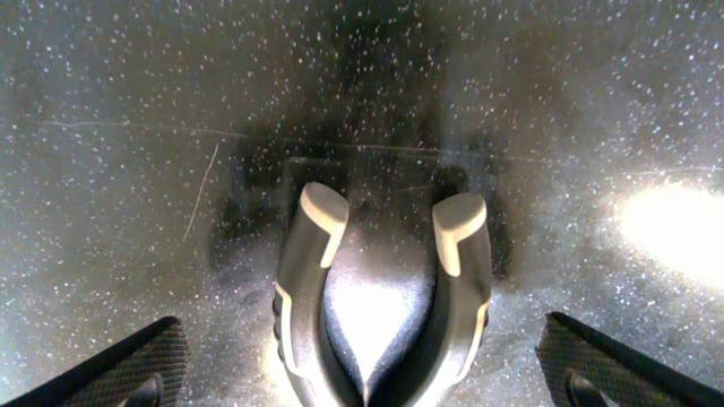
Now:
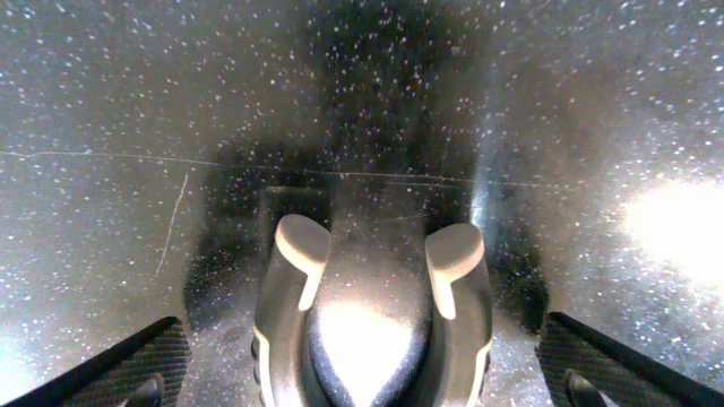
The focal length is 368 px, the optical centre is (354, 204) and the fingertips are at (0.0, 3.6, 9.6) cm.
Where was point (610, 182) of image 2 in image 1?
[596, 158]
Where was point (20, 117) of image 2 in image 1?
[66, 88]
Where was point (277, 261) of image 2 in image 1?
[302, 222]
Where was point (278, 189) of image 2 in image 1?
[301, 160]
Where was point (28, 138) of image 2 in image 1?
[72, 109]
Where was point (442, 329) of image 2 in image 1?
[447, 288]
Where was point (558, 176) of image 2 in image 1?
[551, 152]
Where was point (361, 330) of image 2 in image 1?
[371, 293]
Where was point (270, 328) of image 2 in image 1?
[293, 286]
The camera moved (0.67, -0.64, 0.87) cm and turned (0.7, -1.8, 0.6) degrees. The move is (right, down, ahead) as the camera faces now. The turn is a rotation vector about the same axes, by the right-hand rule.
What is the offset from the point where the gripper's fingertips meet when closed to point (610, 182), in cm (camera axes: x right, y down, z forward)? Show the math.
In image 1: (596, 158)
Lens distortion: small
Without the rotation = (596, 158) rotated by (-0.7, 1.8, -0.6) degrees = (612, 159)
Parallax in y = 159 - 182 = -23 px
Pixels from centre = 159 - 204 = -45 px
Depth = (focal length * move down - pixels from centre * move ahead) / parallax = (368 * (-0.64) - (-45) * 0.87) / (-23) = (-235.52 - (-39.15)) / (-23) = -196.37 / (-23) = 8.5 cm
Right of the camera = (x - centre x) * depth / focal length = (610 - 354) * 8.5 / 368 = 5.9 cm
Down from the camera = (y - centre y) * depth / focal length = (182 - 204) * 8.5 / 368 = -0.5 cm
From the fingertips = (right, down, depth) - fingertips = (5.9, -0.5, 8.5) - (0.0, 3.6, 9.6) = (5.9, -4.1, -1.1) cm
Would the fingertips close on that exact spot? no
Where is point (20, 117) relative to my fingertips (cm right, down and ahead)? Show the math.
In image 1: (66, 88)
Lens distortion: small
Without the rotation = (66, 88) rotated by (-0.7, 1.8, -0.6) degrees = (84, 98)
Parallax in x = 84 - 20 = 64 px
Pixels from centre = 84 - 354 = -270 px
Depth = (focal length * move right - pixels from centre * move ahead) / parallax = (368 * 0.67 - (-270) * 0.87) / 64 = (246.56 - (-234.9)) / 64 = 481.46 / 64 = 7.5 cm
Right of the camera = (x - centre x) * depth / focal length = (20 - 354) * 7.5 / 368 = -6.8 cm
Down from the camera = (y - centre y) * depth / focal length = (117 - 204) * 7.5 / 368 = -1.8 cm
From the fingertips = (right, down, depth) - fingertips = (-6.8, -1.8, 7.5) - (0.0, 3.6, 9.6) = (-6.8, -5.4, -2.1) cm
Would the fingertips close on that exact spot? no
